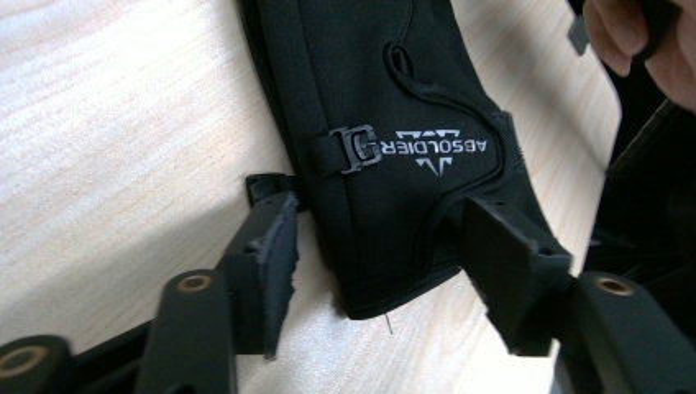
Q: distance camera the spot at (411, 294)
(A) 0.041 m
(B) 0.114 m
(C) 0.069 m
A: B
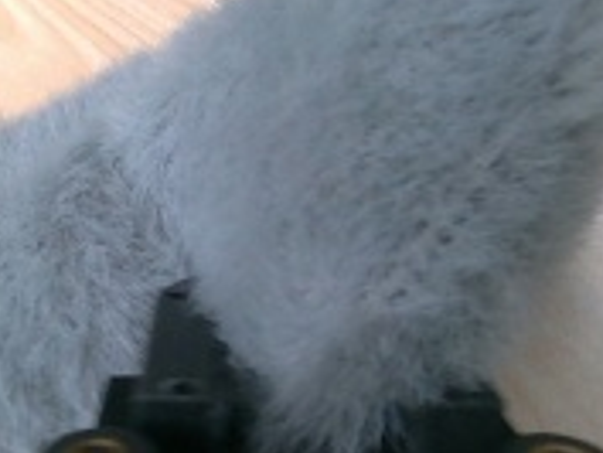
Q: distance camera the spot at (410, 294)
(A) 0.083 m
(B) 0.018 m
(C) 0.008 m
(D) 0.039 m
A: A
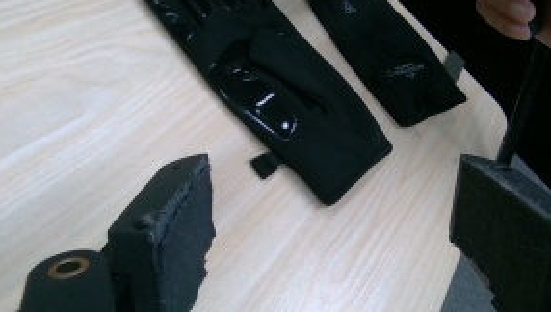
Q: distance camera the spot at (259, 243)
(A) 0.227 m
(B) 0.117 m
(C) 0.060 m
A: A
